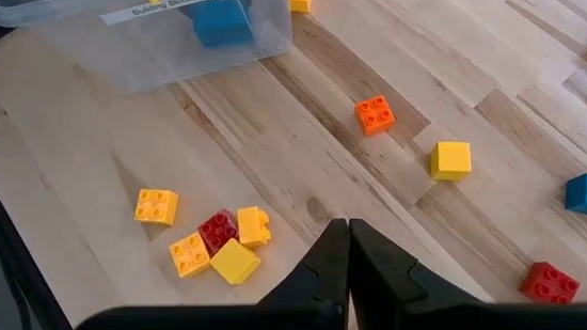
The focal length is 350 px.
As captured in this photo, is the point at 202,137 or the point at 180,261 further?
the point at 202,137

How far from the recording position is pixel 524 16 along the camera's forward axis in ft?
1.271

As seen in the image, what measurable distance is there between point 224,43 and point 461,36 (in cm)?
26.7

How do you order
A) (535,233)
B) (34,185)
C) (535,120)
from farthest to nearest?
(34,185) > (535,120) > (535,233)

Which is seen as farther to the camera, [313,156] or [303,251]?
[313,156]

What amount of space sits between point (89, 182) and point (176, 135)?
106 millimetres

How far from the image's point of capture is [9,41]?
0.473 metres

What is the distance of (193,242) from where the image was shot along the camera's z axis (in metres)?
0.331

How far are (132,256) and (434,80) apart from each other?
0.368 metres

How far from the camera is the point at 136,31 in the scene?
12.44 inches

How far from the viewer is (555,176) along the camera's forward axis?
324 millimetres

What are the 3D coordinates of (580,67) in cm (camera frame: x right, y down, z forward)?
(31.5, -10.7, 35.8)

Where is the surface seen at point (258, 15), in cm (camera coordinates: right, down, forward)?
(-3.2, -14.2, 33.6)

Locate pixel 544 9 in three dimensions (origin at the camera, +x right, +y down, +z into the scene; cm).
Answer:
(29.5, -18.3, 38.7)

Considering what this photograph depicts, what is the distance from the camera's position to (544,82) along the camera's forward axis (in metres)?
0.357

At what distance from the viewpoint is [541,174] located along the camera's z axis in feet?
1.072

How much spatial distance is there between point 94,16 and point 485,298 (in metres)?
0.408

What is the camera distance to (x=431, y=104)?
36.7 centimetres

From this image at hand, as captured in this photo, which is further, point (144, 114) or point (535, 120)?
point (144, 114)

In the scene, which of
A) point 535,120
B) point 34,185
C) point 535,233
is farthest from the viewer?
point 34,185

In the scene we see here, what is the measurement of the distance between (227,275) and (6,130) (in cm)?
33.0

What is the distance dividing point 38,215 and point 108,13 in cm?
23.5

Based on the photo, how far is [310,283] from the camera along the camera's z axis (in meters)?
0.065
